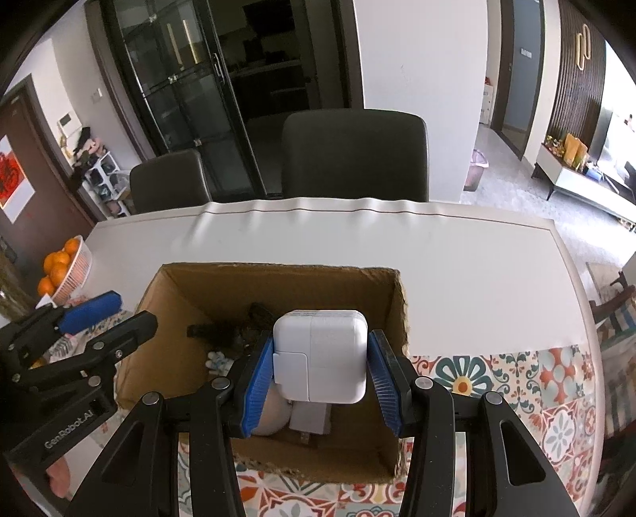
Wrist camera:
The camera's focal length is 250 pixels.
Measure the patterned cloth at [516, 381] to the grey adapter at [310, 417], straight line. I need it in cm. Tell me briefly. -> Just about 27.7 cm.
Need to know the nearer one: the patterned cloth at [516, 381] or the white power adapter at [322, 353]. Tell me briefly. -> The white power adapter, by the look of it.
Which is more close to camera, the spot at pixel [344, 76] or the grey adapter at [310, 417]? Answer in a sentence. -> The grey adapter at [310, 417] is closer.
